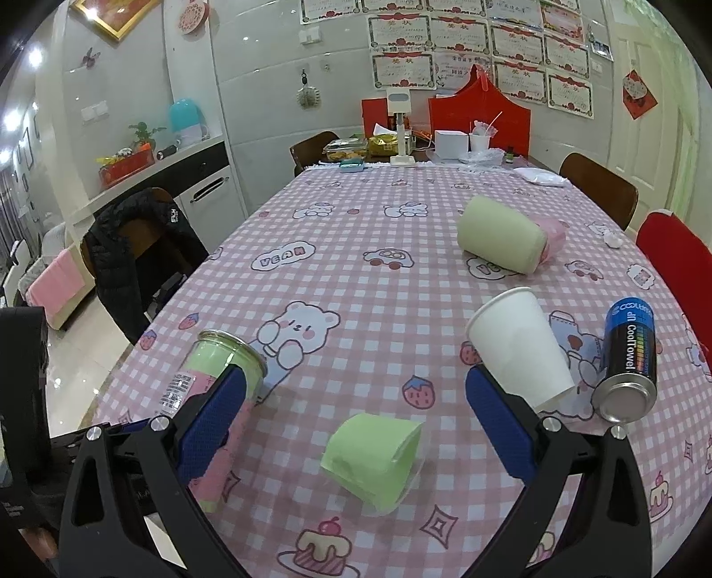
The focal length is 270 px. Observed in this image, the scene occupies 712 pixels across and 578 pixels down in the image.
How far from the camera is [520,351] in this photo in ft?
0.543

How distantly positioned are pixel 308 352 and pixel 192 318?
17.2 cm

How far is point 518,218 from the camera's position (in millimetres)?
280

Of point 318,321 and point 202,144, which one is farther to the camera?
point 202,144

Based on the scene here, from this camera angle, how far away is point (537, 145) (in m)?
0.958

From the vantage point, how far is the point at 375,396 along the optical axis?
0.214 m

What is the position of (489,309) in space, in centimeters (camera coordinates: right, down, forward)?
(10.3, 1.4, 19.2)

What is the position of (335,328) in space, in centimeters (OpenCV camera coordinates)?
(-1.9, 3.9, 27.7)

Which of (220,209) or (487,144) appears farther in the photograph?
(220,209)

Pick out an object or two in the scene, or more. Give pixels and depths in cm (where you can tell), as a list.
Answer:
- black jacket (116, 273)
- white paper cup (519, 351): 16.6 cm
- small green cup (374, 458): 12.3 cm
- pale green cup (501, 234): 28.8 cm
- pink checked tablecloth (356, 276): 34.0 cm

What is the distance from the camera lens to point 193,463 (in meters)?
0.064

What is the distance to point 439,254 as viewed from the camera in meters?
0.360

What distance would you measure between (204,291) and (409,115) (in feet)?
3.782

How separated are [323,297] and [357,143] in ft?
2.370

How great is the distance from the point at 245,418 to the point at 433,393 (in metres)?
0.151

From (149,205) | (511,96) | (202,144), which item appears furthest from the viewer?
(202,144)

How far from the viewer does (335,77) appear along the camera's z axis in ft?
3.219

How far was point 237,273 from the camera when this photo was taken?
37.6cm
